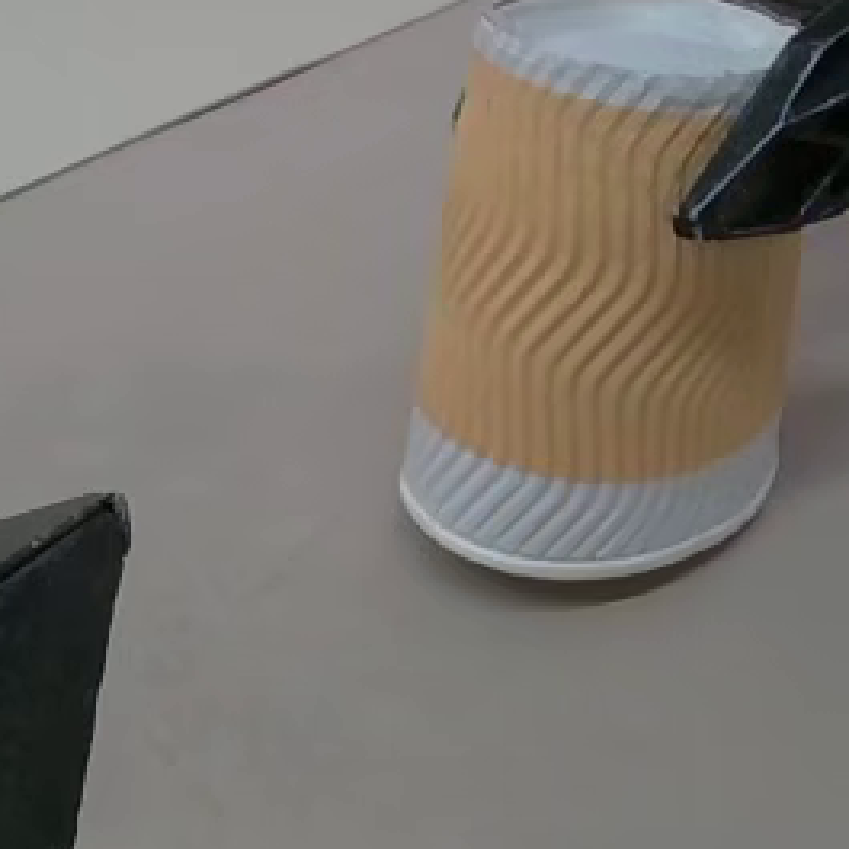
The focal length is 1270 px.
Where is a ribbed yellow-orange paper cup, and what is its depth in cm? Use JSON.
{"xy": [610, 354], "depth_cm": 20.3}
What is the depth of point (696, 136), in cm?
18.4
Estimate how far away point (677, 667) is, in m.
0.214
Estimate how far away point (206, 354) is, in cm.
29.7
